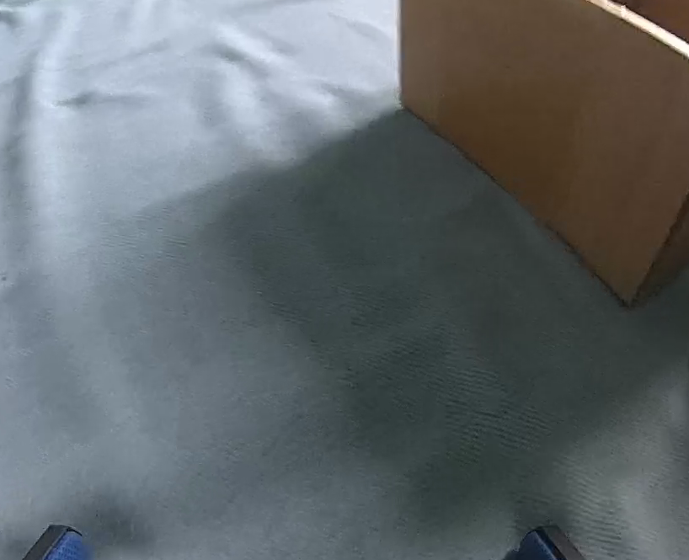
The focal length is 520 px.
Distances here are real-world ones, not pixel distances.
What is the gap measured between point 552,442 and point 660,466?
0.108 feet

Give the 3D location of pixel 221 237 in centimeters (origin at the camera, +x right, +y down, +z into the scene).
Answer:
(-3.9, -1.4, 16.2)

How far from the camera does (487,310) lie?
0.467 feet

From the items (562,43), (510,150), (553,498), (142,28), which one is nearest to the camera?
(553,498)

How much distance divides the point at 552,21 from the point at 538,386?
102 millimetres

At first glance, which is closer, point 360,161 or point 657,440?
point 657,440

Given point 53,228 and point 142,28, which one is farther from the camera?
point 142,28

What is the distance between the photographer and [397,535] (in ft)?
0.332

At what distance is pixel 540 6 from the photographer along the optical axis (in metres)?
0.128

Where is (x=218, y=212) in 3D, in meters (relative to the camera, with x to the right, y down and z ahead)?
(-0.042, -0.023, 0.171)

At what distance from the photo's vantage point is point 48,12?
418 millimetres

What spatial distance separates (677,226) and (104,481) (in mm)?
162

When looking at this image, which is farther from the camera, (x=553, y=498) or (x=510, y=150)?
(x=510, y=150)

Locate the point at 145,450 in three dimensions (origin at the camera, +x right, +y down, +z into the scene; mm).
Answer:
(-48, 40, 114)

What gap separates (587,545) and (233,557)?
0.081m

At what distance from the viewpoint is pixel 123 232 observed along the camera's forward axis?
0.167m

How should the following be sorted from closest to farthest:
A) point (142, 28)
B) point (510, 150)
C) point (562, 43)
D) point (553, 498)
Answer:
1. point (553, 498)
2. point (562, 43)
3. point (510, 150)
4. point (142, 28)

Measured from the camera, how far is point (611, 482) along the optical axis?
0.108 metres

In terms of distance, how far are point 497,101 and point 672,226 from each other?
72mm

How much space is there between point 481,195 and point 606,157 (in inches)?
2.01

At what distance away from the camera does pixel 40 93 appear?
26.0 centimetres

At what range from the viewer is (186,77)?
0.809 feet

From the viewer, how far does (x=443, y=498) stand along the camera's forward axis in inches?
4.20
